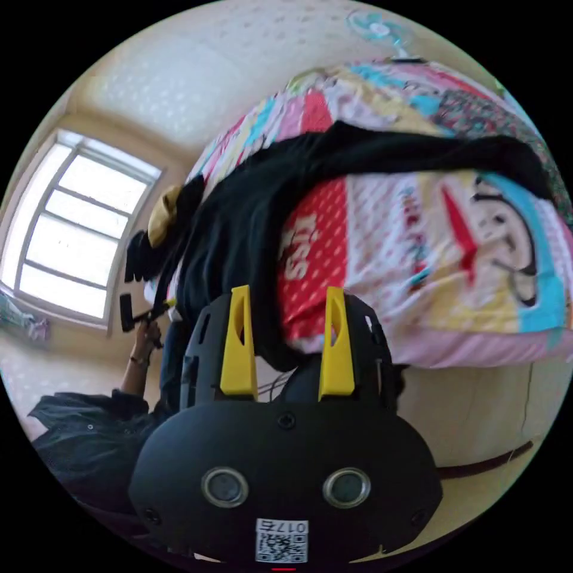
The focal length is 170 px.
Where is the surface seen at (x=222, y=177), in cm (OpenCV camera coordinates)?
(-24.5, -44.0, 53.1)

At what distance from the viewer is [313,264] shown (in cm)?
21.1

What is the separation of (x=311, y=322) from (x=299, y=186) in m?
0.229

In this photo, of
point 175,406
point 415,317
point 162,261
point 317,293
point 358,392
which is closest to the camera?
point 358,392

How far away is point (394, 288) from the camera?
0.488ft

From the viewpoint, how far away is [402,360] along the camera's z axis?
144 millimetres

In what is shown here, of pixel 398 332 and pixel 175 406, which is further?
pixel 175 406

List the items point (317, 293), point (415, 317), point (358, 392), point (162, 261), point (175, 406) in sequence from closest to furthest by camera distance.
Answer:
point (358, 392)
point (415, 317)
point (317, 293)
point (175, 406)
point (162, 261)

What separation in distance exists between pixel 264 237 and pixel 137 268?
0.765 metres

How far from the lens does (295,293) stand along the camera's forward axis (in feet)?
0.699

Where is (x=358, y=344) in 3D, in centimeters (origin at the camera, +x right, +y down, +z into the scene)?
(3.5, 2.5, 7.5)

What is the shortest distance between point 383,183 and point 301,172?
14.3 cm

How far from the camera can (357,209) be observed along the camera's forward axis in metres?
0.196

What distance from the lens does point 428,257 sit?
13.5 centimetres

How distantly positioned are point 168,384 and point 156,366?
1412mm

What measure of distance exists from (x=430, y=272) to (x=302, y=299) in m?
0.148

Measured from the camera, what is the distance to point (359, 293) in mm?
167

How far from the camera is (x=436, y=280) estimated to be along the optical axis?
125mm

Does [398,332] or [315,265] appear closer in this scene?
[398,332]

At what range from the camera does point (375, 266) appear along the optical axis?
0.539ft

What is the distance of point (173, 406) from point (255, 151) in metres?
0.851

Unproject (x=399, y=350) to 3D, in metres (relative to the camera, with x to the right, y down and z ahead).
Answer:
(0.117, 0.061, 0.146)

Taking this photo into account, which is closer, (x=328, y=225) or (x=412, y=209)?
(x=412, y=209)
